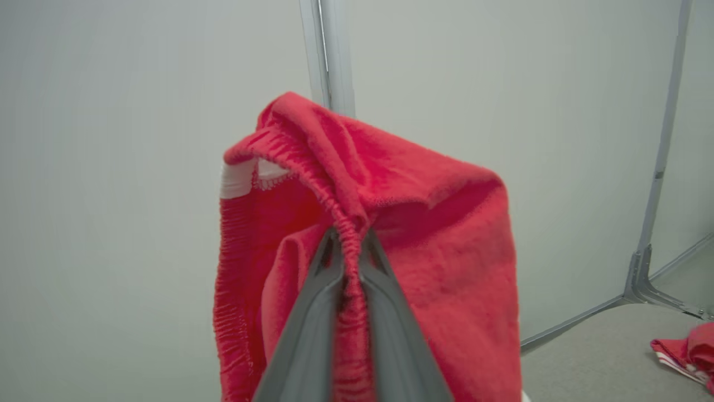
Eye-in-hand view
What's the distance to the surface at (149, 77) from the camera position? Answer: 0.369 m
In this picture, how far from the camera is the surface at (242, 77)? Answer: 0.409 m
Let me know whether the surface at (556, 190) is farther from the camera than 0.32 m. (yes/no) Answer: yes
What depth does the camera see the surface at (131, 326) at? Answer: 0.441 m
